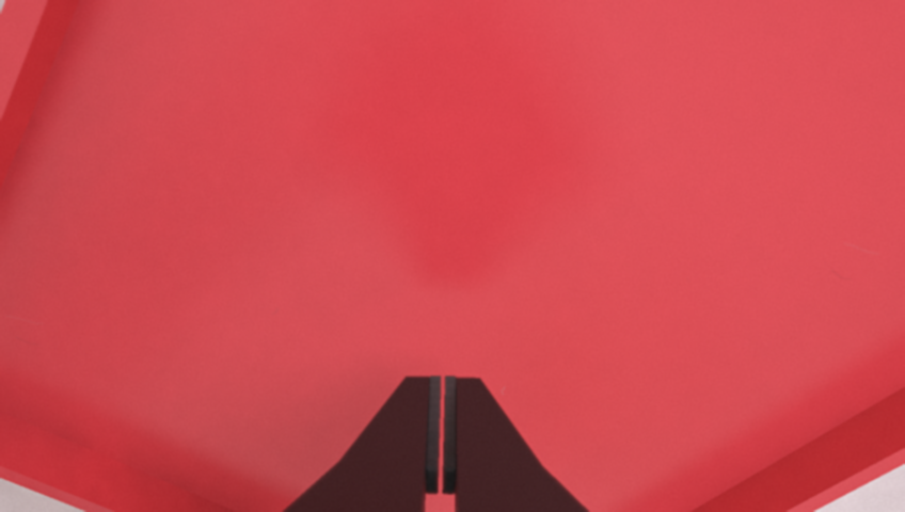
From the tips of the fingers, how far is it to the tray seen at column 453, row 232? Write numbers in words.
=> Three centimetres
Still short of the spot at column 204, row 378 after the jaws advance 1 centimetre straight ahead?
=> Yes
Which is more near to the fingers, the spot at column 661, row 77 or the spot at column 313, row 219?
=> The spot at column 313, row 219
How far left or right of the fingertips is the spot at column 204, row 378? Write numbers in words.
=> Left by six centimetres
